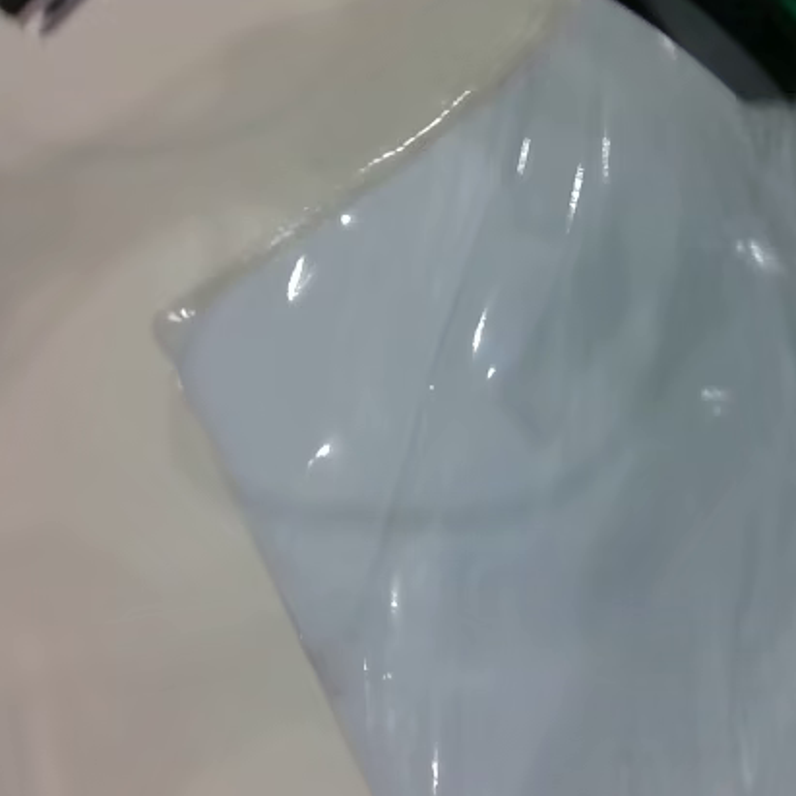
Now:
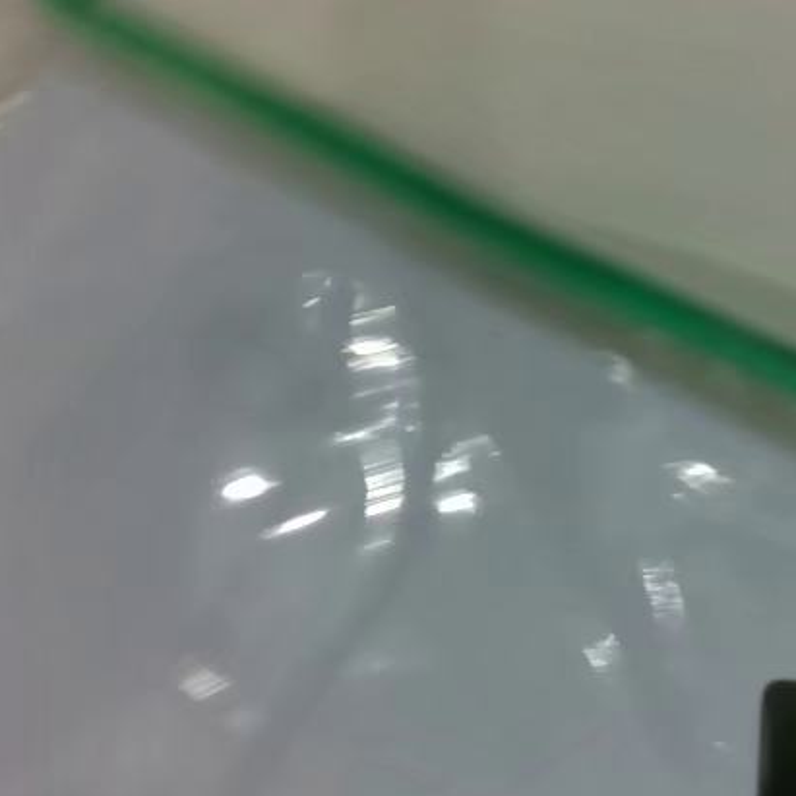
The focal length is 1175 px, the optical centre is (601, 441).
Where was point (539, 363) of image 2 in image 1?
out of view
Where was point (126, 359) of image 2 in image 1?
[701, 257]
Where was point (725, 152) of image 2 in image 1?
out of view
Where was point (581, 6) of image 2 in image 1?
out of view
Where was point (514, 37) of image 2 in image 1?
out of view
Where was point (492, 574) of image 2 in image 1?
out of view
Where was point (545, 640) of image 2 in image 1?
out of view
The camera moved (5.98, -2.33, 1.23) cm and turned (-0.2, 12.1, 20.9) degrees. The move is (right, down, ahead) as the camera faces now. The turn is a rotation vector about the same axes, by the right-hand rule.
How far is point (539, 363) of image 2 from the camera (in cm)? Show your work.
Match in image 1: out of view, so can't triangulate
Estimated depth ~ 26.6 cm
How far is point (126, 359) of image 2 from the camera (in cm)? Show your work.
Match in image 1: (701, 257)
Lens distortion: small
With the camera's turn undone = (701, 257) rotated by (0.2, -12.1, -20.9) degrees = (383, 272)
Shift in x = 383 - 126 = 257 px
Pixels from centre = 383 - 601 = -218 px
Depth = (focal length * move right - pixels from centre * move ahead) / shift = (1175 * 5.98 - (-218) * 1.23) / 257 = (7026.5 - (-268.14)) / 257 = 7294.64 / 257 = 28.4 cm
